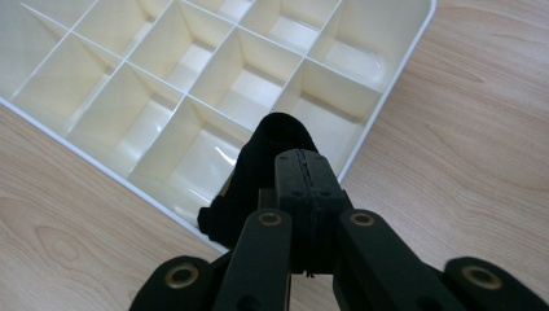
<question>Would you say pixel (x=297, y=58) or pixel (x=224, y=108) is farther from the camera?
a: pixel (x=224, y=108)
b: pixel (x=297, y=58)</question>
<answer>a: pixel (x=224, y=108)</answer>
<question>What is the Euclidean distance between pixel (x=209, y=258) and pixel (x=297, y=58)?
a: 159mm
b: 306mm
c: 83mm
d: 43mm</question>
<answer>a: 159mm</answer>
<question>Could you estimate how far pixel (x=114, y=237) is from the camera?
a: 220mm
b: 473mm
c: 322mm</question>
<answer>a: 220mm</answer>
<question>Need depth of pixel (x=345, y=154) from the camera.
a: 321mm
b: 218mm</question>
<answer>b: 218mm</answer>
<question>I want to know how far pixel (x=209, y=258) is from the camera.
a: 105mm
b: 420mm
c: 53mm
d: 210mm</question>
<answer>d: 210mm</answer>
<question>What's the z-distance of pixel (x=475, y=88) from the camera?
a: 502mm
b: 1103mm
c: 229mm</question>
<answer>c: 229mm</answer>
